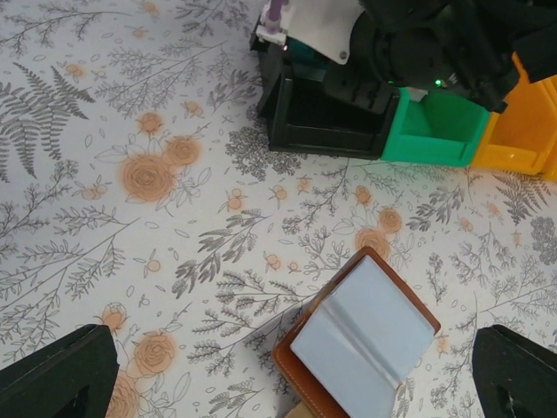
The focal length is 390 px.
| deeper of pixel (293, 266) and pixel (493, 400) | pixel (293, 266) |
| distance camera to pixel (118, 63) | 37 centimeters |
| pixel (408, 74)–pixel (118, 63) distance | 27 centimeters |
| direct distance pixel (22, 30)–pixel (219, 166) | 21 centimeters |
| depth at pixel (408, 74) | 24 centimeters |
